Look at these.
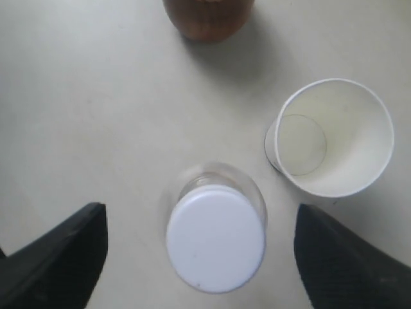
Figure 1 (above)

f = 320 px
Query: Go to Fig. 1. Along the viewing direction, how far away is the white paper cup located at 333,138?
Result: The camera is 0.265m from the white paper cup located at 333,138.
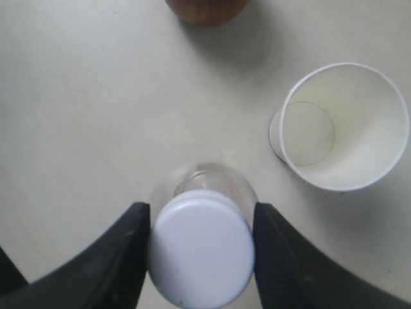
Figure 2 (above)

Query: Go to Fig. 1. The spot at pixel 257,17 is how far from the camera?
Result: It's 0.287m away.
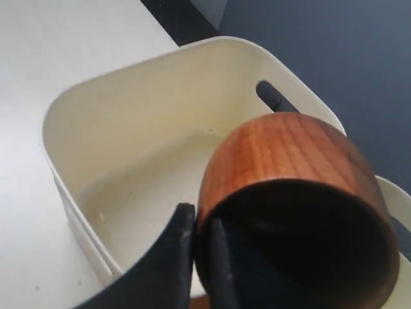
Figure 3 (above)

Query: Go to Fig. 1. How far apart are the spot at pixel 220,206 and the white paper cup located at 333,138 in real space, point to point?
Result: About 0.177m.
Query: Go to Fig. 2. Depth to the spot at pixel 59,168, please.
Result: Roughly 0.271m.
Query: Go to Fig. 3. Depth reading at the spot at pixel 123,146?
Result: Somewhere near 0.346m.
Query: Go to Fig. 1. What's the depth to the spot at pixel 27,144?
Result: Around 0.285m.
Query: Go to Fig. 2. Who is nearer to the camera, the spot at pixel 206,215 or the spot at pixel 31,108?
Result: The spot at pixel 206,215 is closer to the camera.
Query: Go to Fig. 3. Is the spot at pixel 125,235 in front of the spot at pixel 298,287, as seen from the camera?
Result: no
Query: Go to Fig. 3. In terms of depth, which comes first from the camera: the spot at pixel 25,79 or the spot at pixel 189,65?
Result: The spot at pixel 189,65, by the look of it.
